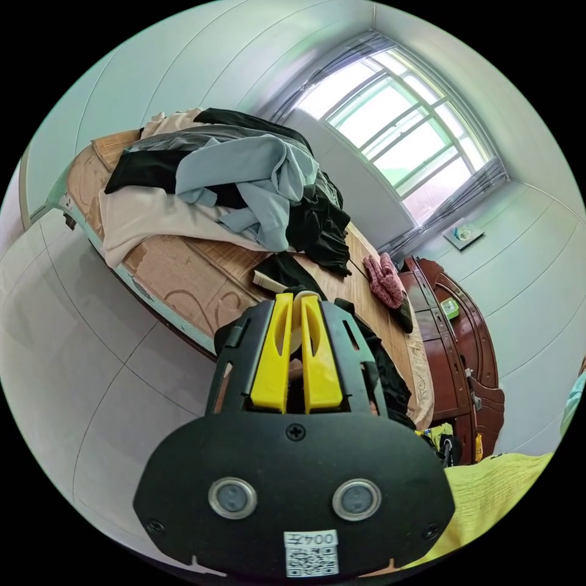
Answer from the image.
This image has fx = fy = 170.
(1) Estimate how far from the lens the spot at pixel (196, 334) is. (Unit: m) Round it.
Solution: Roughly 0.41 meters from the viewpoint.
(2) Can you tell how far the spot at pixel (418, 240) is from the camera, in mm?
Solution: 2316 millimeters or so.
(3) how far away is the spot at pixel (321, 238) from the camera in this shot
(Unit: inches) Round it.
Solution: I'd estimate 27 inches.
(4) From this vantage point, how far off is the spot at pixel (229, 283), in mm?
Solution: About 379 millimeters from the camera.
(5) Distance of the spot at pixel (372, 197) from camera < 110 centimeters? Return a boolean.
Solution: False
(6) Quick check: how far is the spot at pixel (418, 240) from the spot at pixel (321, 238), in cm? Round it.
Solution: Straight line: 260 centimeters.
